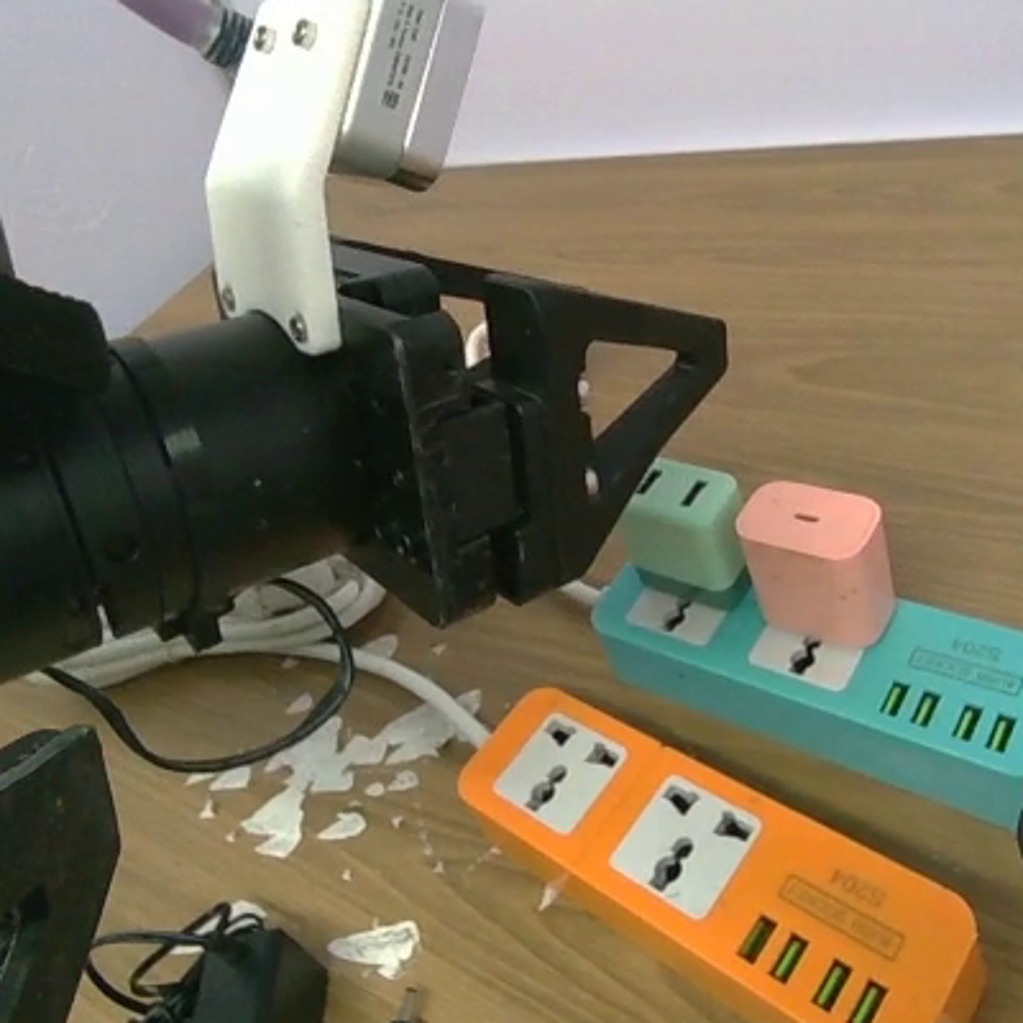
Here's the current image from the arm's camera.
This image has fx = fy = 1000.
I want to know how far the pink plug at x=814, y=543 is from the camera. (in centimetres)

29.9cm

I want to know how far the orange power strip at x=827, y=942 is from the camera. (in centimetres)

25.5cm

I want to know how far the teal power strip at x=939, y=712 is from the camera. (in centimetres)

29.4cm

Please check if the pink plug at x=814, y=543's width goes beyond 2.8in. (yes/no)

No

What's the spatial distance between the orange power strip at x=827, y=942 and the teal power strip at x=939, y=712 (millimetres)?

76mm

